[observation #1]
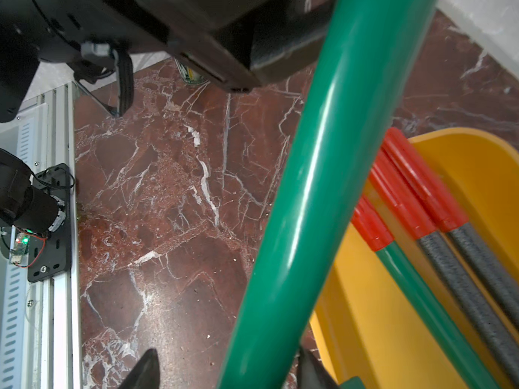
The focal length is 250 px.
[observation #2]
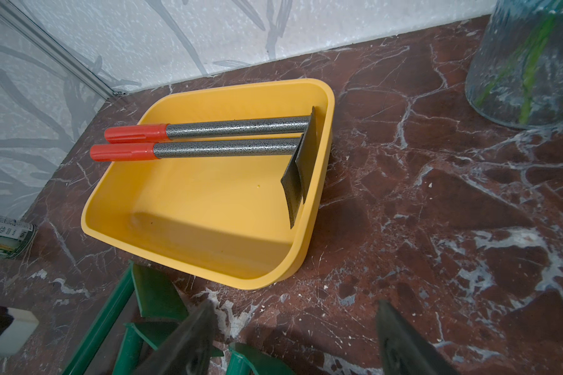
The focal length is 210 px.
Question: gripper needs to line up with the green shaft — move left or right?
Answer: left

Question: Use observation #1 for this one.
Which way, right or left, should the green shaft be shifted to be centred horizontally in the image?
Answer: left

